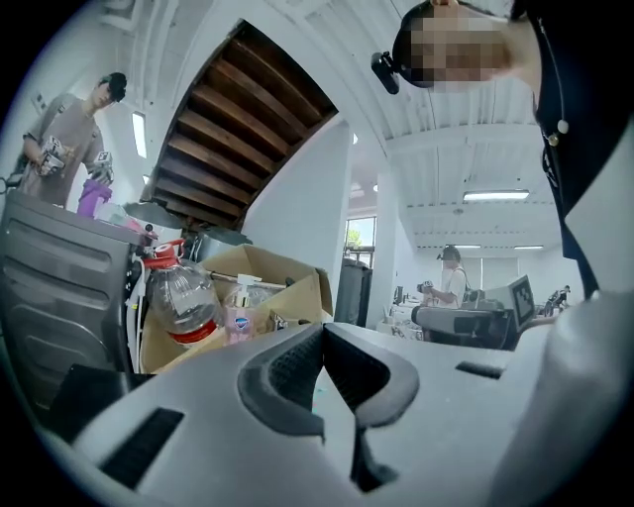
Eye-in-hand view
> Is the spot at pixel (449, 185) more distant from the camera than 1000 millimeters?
yep
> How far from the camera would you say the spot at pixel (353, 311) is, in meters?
1.359 meters from the camera.
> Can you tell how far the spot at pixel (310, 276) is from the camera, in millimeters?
That's 471 millimeters.
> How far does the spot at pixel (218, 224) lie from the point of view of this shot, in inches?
The depth is 76.4 inches.
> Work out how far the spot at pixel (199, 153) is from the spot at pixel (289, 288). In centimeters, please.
175.7 centimeters or so.
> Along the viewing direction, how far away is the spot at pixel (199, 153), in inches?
I'd say 44.8 inches.
